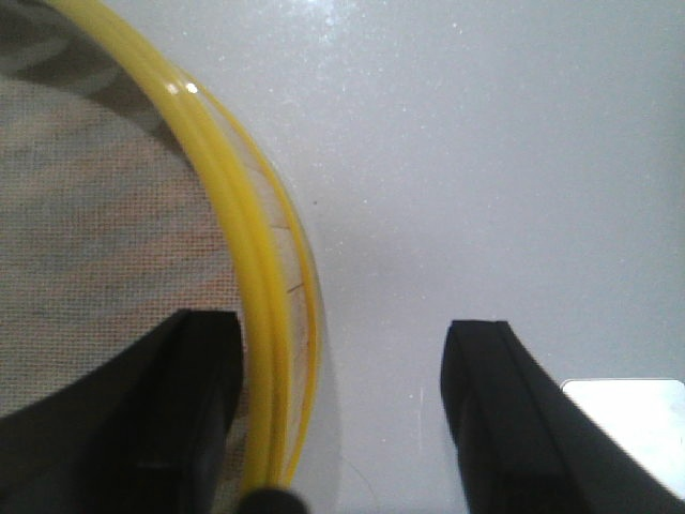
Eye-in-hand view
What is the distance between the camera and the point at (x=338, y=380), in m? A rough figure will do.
The depth is 0.18 meters.

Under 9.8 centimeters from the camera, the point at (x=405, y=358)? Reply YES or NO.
NO

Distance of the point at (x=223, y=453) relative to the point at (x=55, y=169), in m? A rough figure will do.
Around 0.10 meters.

